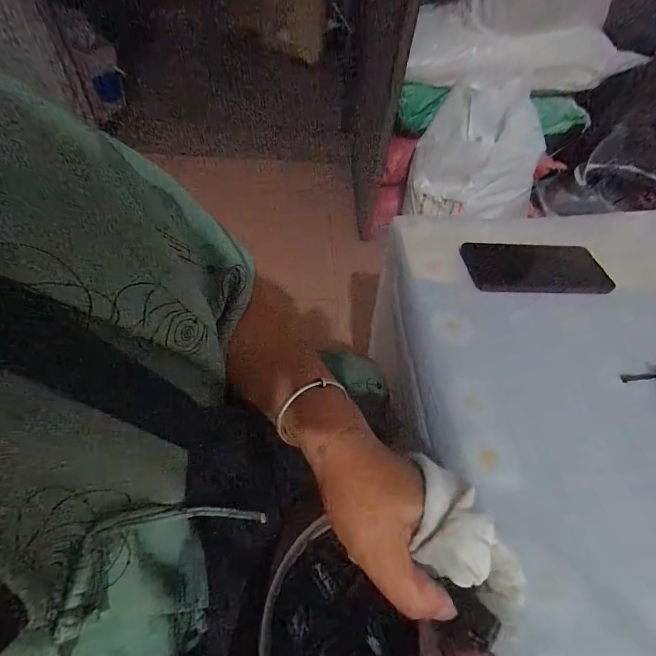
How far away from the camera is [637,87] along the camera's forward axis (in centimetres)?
101.0

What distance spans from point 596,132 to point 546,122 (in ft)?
0.591

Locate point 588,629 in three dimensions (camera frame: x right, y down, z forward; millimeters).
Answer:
(161, 186, 224)

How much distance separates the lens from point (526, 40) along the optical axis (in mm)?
992

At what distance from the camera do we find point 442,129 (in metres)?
1.074

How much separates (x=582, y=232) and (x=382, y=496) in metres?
0.465

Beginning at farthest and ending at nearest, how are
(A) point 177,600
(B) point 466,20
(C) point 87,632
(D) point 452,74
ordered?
(D) point 452,74 → (B) point 466,20 → (A) point 177,600 → (C) point 87,632

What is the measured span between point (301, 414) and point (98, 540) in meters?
0.125

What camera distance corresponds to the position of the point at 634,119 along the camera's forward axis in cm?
107.2

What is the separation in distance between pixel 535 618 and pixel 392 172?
125.6 cm

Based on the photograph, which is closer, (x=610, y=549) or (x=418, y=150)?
(x=610, y=549)

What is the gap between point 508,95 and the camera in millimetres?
1037

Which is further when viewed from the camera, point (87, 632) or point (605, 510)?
point (605, 510)

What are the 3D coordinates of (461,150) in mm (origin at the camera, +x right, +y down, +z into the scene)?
(370, -493, 1007)

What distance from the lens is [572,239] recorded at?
470 millimetres

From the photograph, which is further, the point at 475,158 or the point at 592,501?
the point at 475,158

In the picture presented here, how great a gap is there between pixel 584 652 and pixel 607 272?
1.265ft

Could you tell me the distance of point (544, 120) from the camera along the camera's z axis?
1.088 meters

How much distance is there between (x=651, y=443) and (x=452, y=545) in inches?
10.35

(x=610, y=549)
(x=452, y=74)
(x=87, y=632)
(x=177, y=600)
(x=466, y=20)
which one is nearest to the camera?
(x=87, y=632)

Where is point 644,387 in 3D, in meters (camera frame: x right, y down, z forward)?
(0.305, 0.057, 0.348)

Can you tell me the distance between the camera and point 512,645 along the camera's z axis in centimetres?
21.5

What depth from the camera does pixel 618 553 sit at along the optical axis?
257 millimetres
